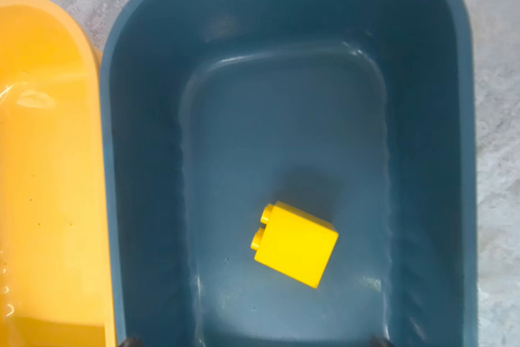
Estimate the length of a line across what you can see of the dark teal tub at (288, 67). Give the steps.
Actual size ≈ 16.3 cm
Edges: (108, 201), (474, 191)
Size in pixels = √((474 - 108)² + (201 - 191)²) = 366 px
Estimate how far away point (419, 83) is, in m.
0.13
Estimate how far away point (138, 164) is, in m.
0.15
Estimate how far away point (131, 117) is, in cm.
14.9
